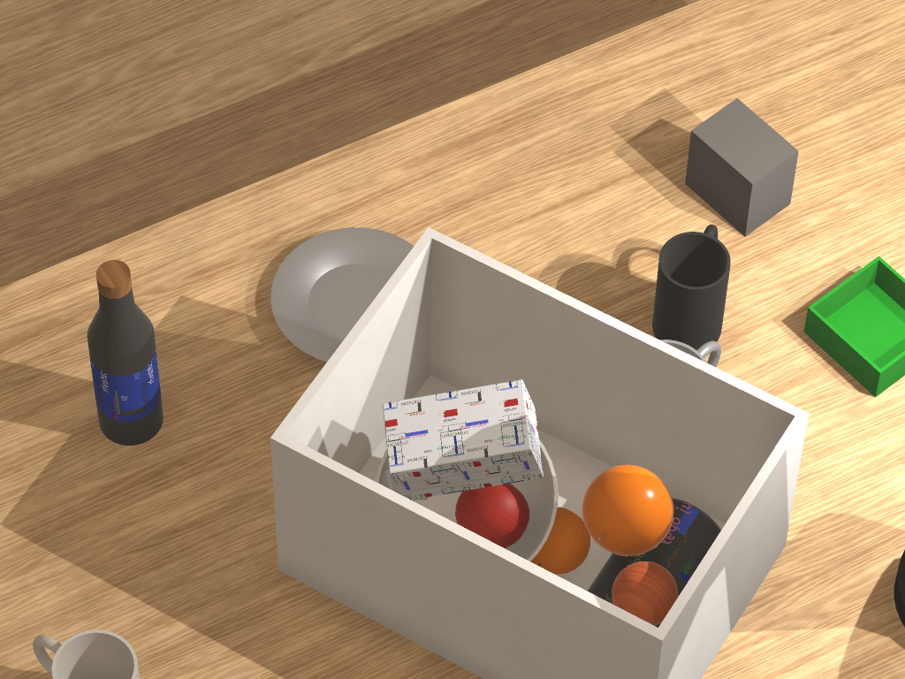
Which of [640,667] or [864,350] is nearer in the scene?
[640,667]

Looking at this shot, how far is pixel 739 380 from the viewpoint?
2.904 meters

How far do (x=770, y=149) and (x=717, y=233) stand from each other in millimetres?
106

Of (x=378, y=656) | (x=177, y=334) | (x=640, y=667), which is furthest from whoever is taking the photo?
(x=177, y=334)

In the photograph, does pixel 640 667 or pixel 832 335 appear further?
pixel 832 335

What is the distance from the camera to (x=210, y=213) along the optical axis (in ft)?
10.738

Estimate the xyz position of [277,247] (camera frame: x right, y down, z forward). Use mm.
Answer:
(-169, -88, 3250)

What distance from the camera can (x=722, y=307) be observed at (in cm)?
315.0

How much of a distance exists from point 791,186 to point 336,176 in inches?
17.44

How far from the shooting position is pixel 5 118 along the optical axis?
13.929 feet

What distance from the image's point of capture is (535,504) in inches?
118.65

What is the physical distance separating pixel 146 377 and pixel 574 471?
403 millimetres

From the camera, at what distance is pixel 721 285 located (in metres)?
3.110

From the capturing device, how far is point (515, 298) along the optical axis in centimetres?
298.6

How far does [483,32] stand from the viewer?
433.4 centimetres

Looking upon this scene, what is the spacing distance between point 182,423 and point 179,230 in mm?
223

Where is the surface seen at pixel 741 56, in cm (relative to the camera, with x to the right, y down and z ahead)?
(29.0, -28.5, 339.2)

